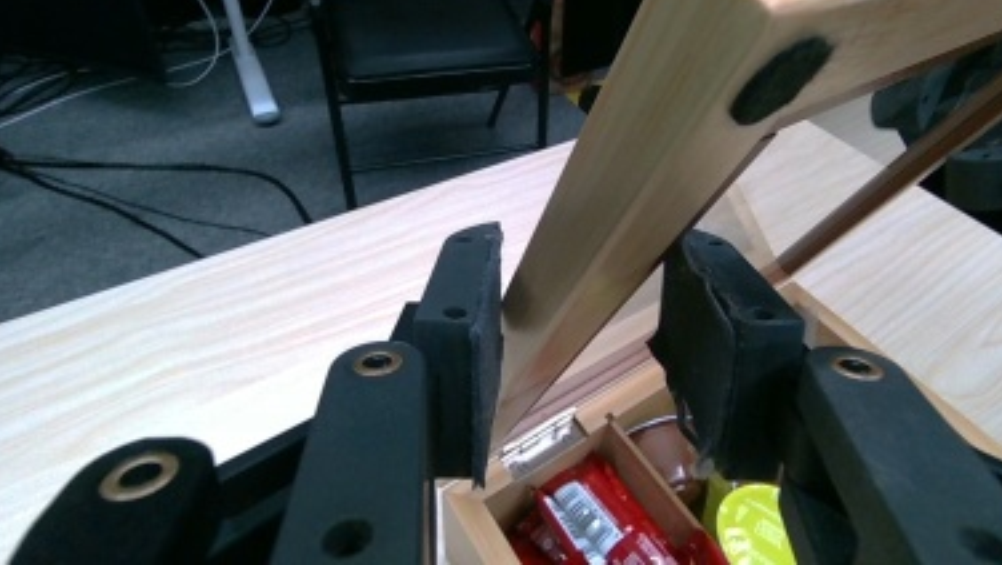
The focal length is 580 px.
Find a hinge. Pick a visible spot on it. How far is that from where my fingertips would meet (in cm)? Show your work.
Where the fingertips would meet: pixel (584, 283), depth ≈ 11.4 cm
Hinge: pixel (558, 435), depth ≈ 25.3 cm
Ahead = object depth − fingertip depth = 25.3 − 11.4 = 13.9 cm
Right of the fingertips ≈ 0.0 cm
Down from the fingertips ≈ 7.6 cm
Total distance = √(ahead² + right² + down²) = √(13.9² + 0.0² + 7.6²) = 15.8 cm
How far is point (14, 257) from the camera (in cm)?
117.9
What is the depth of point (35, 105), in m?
1.55
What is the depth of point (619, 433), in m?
0.26
